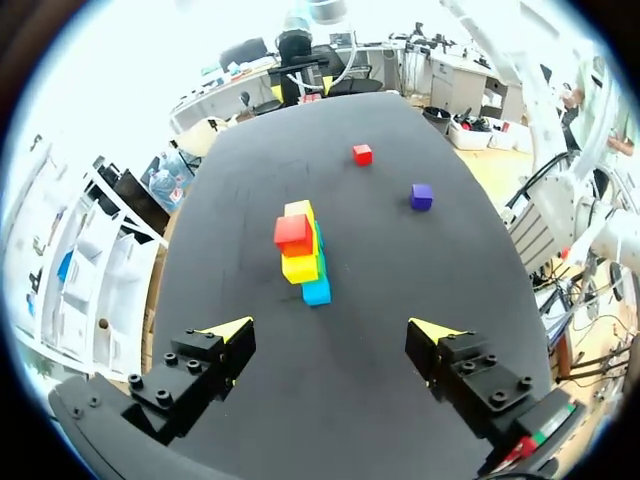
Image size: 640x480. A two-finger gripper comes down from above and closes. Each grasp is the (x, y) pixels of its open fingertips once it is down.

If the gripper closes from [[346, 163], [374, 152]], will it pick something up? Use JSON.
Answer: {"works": true}

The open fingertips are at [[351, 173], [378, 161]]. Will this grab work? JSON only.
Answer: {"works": false, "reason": "slips"}

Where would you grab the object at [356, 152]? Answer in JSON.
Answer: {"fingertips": [[350, 161], [374, 156]]}

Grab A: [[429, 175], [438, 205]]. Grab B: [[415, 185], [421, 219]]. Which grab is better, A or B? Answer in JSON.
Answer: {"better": "B", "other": "misses"}

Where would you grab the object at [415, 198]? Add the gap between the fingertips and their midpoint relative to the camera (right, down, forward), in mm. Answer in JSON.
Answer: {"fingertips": [[404, 200], [434, 202]], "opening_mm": 53, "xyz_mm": [151, -72, 324]}

